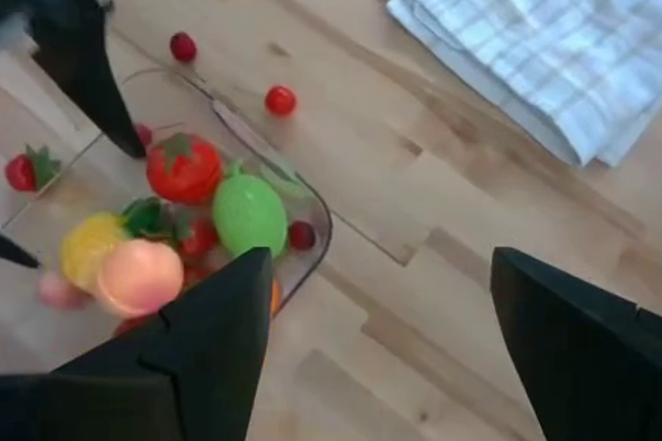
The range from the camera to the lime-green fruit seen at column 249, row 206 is 13.7 in.
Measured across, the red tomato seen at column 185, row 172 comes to 2.0 in.
